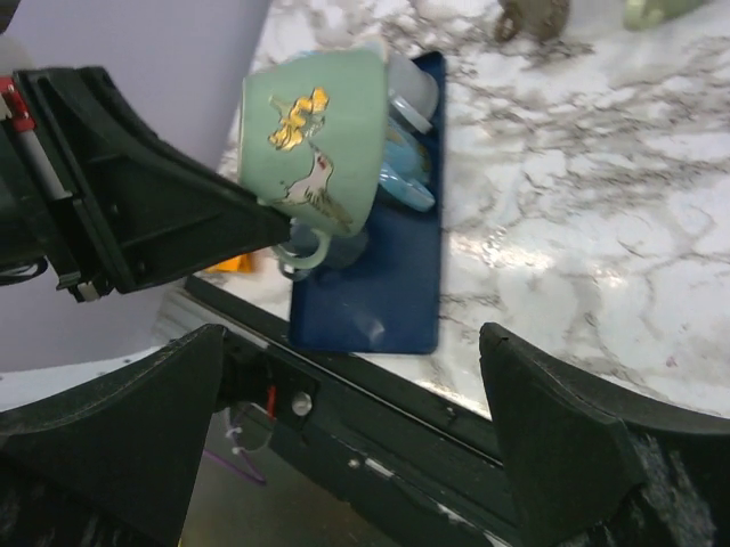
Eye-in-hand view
In a depth image where larger numbers mean farther from the camera, which would have the smaller value, the mug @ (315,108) or the handle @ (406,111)?
A: the mug
B: the handle
Answer:
A
Scanning the image from right to left, would you reach the handle before or after the gripper?
A: after
B: before
Answer:
B
First claim: the mug is nearer the camera than the handle. Second claim: the handle is nearer the camera than the mug. Which is true, the second claim or the first claim?
A: the first claim
B: the second claim
Answer:
A
Measuring the gap starting at the handle and ending at the gripper, which direction would the ruler point, from the camera's view, right or left?
A: right
B: left
Answer:
B
